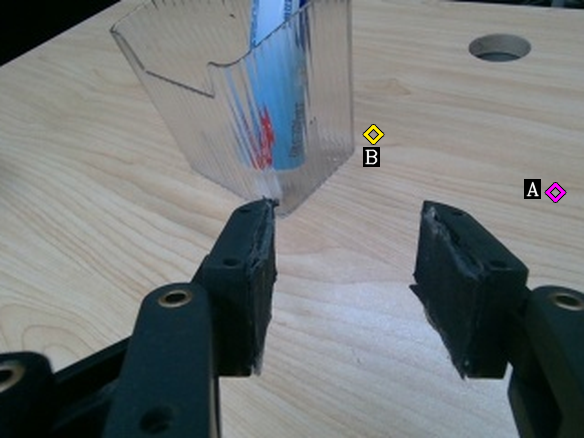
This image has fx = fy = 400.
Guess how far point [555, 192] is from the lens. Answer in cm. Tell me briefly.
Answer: 22 centimetres from the camera.
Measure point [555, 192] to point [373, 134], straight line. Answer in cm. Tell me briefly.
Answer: About 12 centimetres apart.
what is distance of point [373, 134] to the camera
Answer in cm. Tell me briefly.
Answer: Point [373, 134] sits about 29 centimetres away.
